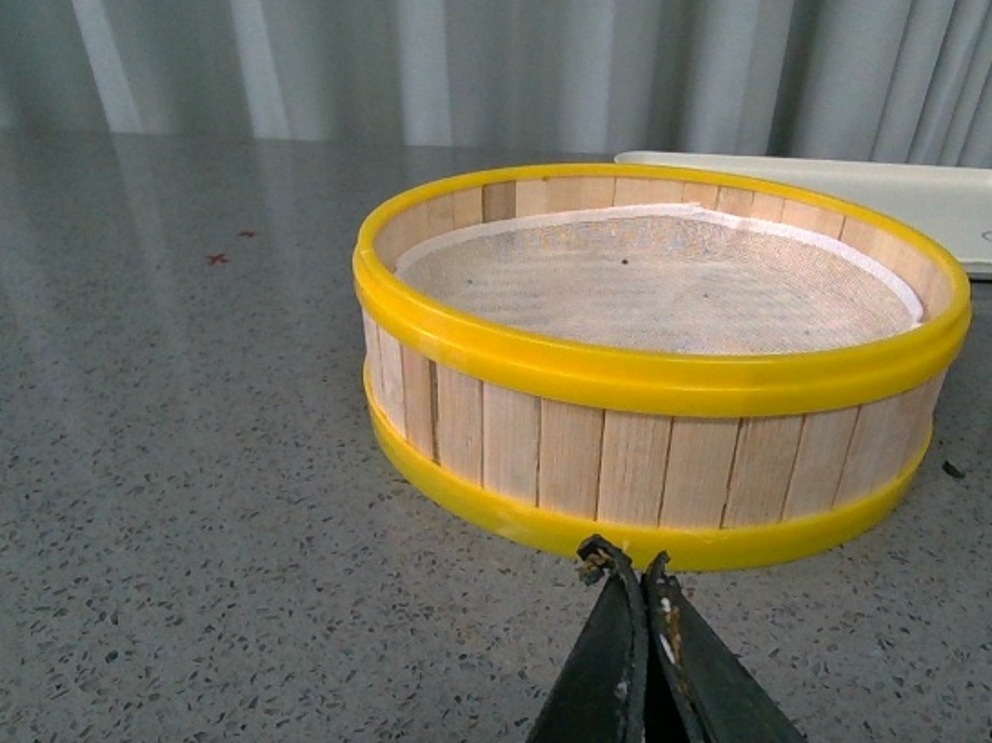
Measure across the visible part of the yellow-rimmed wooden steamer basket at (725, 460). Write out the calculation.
Real size ≈ 17.7 cm
Opposite edges: (365, 329), (935, 401)
Apparent size = √((935 - 365)² + (401 - 329)²) = 575 px
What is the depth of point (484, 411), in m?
0.199
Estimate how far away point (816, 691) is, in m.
0.176
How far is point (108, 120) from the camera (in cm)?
69.1
